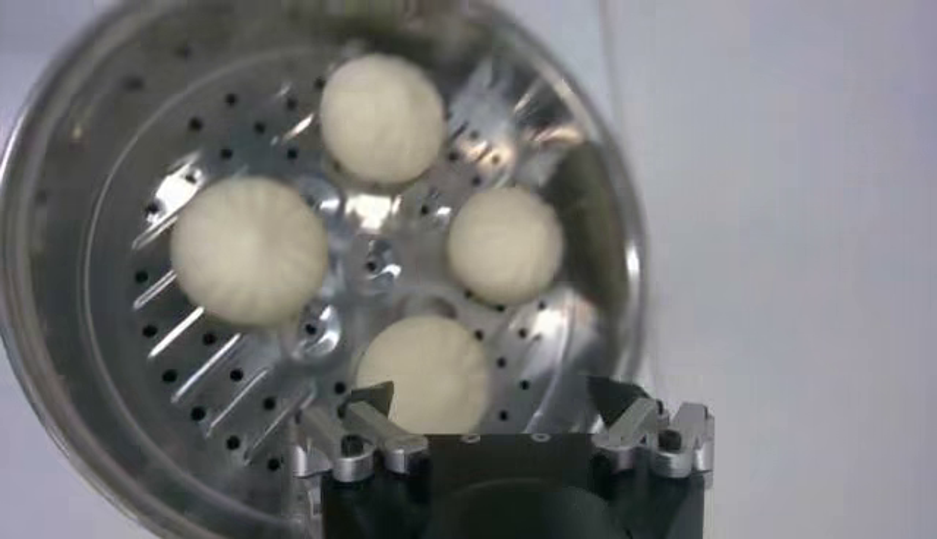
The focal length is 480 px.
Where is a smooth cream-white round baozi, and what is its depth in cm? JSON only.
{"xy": [249, 246], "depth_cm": 21.3}
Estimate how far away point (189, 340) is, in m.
0.246
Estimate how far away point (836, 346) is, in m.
0.423
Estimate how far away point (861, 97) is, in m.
0.454
